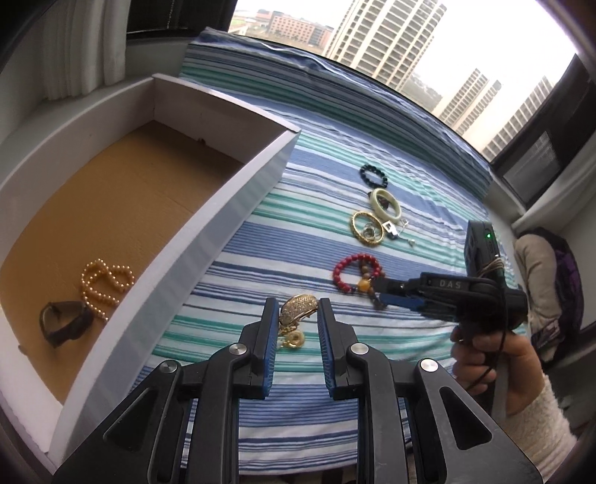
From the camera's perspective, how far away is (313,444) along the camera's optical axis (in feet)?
0.608

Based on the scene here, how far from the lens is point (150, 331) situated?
16.2cm

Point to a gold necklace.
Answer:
[298,311]

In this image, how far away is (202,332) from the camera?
21.6 cm

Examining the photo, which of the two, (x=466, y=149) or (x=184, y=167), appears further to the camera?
(x=466, y=149)

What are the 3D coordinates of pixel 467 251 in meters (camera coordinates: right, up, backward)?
(0.209, -0.005, -0.224)

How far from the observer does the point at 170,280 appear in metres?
0.157

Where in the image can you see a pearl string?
[107,299]

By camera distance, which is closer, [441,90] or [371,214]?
[371,214]

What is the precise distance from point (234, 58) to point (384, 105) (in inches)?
16.83

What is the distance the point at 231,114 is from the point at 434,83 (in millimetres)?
806

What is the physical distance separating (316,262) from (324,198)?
122mm

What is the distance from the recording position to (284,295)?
0.268 m

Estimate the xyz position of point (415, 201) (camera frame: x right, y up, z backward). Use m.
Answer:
(0.280, 0.108, -0.482)

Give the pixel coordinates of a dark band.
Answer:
[63,324]

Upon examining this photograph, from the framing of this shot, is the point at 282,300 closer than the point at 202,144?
Yes

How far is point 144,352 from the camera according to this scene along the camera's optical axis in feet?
0.549

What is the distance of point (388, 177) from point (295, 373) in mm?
453

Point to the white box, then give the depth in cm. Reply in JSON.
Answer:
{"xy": [223, 208], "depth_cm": 19.0}

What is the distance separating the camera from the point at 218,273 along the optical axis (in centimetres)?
25.4

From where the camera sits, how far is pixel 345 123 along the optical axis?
56.1cm
